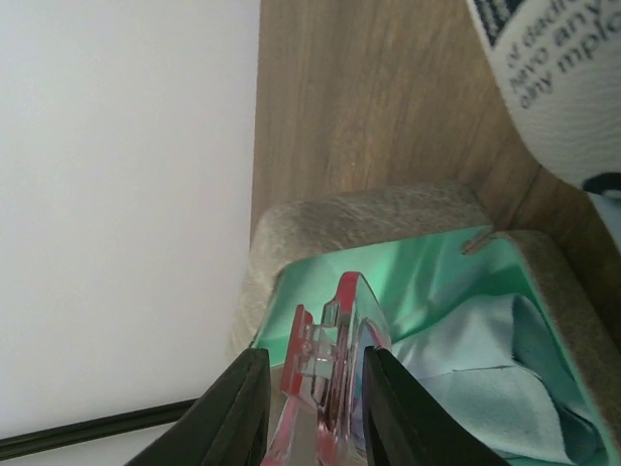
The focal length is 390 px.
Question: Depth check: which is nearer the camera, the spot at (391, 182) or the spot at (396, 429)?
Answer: spot at (396, 429)

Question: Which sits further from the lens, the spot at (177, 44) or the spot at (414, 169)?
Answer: spot at (177, 44)

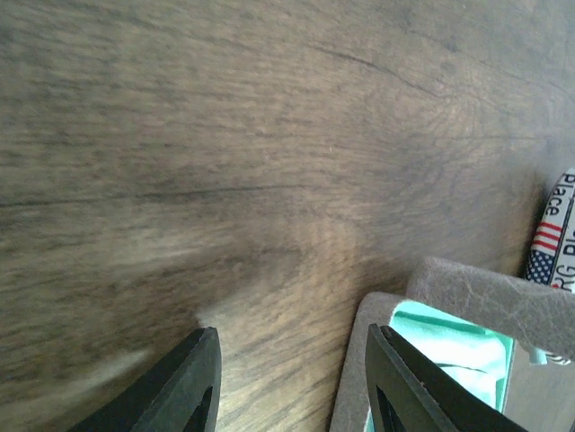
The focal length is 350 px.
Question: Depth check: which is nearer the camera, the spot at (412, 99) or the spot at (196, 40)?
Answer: spot at (196, 40)

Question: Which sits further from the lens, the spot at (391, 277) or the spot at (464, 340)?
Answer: spot at (464, 340)

